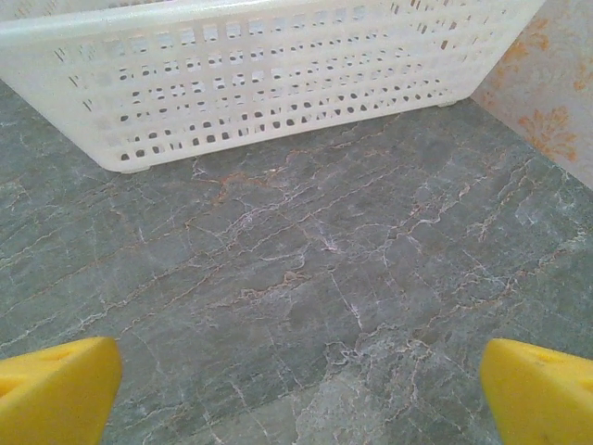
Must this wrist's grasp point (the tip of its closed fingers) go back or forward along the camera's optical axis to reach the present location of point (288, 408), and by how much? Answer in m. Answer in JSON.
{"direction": "forward", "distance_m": 0.051}

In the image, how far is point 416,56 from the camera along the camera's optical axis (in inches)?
8.57

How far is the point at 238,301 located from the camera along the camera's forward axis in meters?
0.175

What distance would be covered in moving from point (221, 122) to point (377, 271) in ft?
0.414

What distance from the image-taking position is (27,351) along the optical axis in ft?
0.524

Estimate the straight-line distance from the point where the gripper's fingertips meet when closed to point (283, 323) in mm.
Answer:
76

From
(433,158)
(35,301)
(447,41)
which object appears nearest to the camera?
(35,301)

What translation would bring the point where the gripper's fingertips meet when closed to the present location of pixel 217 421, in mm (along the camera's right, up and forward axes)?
(-33, -44, 48)

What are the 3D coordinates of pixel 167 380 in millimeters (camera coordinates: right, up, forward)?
(-56, -68, 152)

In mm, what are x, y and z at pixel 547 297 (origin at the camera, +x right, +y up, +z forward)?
(120, -38, 175)

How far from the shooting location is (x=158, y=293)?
0.179 meters

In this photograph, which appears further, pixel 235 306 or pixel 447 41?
pixel 447 41

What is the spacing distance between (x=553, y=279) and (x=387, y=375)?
10.2 cm

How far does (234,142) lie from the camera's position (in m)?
0.236

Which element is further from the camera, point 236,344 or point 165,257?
point 165,257

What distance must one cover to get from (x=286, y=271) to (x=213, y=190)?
0.075 metres

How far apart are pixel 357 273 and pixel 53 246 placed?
0.167 m

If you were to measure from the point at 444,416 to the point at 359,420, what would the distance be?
3.3cm

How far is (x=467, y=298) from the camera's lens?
17.5cm

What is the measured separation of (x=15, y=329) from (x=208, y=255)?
0.307 ft

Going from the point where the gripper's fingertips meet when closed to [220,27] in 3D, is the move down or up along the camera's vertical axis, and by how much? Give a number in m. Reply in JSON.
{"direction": "up", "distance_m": 0.118}

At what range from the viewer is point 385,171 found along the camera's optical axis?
0.770 ft

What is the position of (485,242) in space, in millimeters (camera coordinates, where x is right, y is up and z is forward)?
(101, -13, 197)

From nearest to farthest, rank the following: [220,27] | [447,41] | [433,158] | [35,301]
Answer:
1. [220,27]
2. [35,301]
3. [447,41]
4. [433,158]

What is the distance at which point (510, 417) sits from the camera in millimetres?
83

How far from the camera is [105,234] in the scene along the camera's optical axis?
0.203m

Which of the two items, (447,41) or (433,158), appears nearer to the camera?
(447,41)
